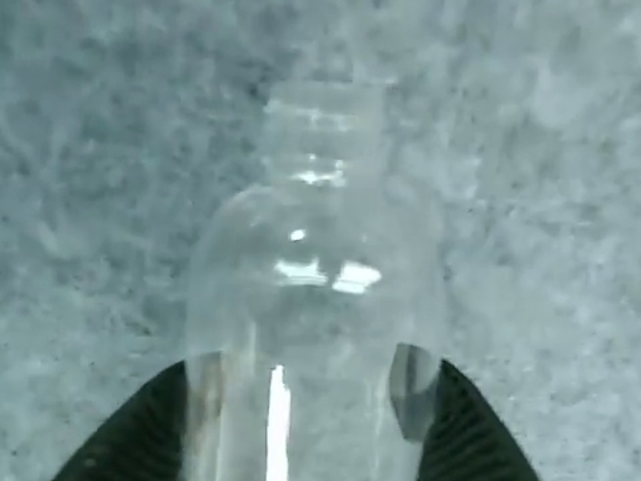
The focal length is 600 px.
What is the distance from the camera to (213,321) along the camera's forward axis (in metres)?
0.12

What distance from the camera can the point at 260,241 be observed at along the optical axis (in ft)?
0.40

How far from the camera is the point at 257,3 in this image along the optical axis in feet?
0.39

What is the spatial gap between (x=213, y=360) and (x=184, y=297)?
15mm

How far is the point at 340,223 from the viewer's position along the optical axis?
0.393ft

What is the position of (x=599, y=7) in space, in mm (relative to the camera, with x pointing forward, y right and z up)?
(119, 55, 46)

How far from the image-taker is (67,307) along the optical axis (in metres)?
0.13

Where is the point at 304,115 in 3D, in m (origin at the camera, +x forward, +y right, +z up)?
(0.122, -0.003, 0.025)

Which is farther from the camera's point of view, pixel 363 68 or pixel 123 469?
pixel 363 68

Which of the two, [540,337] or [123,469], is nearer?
[123,469]

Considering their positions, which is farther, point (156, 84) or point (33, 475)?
point (33, 475)

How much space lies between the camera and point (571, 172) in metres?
0.13

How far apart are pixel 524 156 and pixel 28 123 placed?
0.10 meters

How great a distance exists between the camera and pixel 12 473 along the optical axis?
14.4 cm

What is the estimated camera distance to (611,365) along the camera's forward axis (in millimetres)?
141

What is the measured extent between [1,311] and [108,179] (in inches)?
1.54

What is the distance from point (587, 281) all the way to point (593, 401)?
0.03 m

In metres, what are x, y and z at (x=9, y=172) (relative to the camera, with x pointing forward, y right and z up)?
(0.125, -0.064, 0.014)

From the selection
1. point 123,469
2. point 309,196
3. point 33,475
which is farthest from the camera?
point 33,475

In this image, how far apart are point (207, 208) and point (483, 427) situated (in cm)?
7.0

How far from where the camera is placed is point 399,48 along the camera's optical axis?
0.12m

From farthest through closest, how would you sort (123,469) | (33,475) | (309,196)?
(33,475), (309,196), (123,469)

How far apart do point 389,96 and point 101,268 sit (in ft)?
0.23
